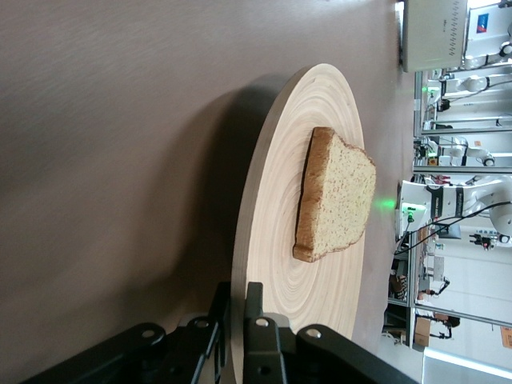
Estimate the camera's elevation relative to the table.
12.3 centimetres

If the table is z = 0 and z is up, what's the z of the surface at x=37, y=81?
0.0 centimetres

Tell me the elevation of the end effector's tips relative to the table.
3.6 centimetres

